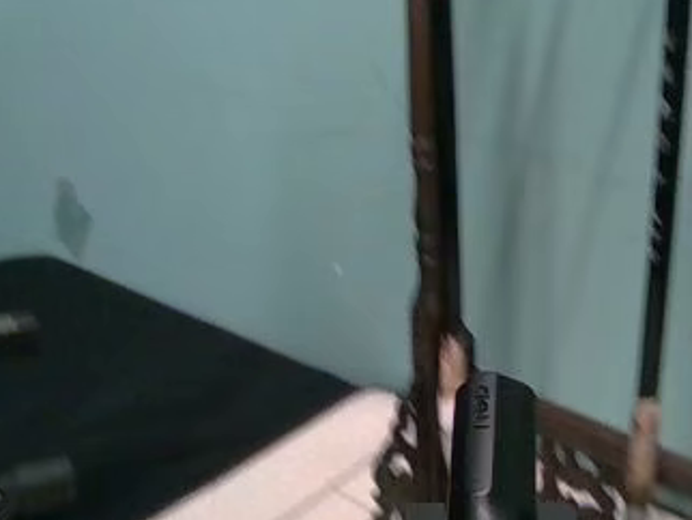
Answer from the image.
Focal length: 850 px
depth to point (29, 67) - 728 mm.
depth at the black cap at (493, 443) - 165 mm.
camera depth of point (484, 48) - 410 mm.
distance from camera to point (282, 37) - 509 mm.
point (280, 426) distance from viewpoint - 515 mm.
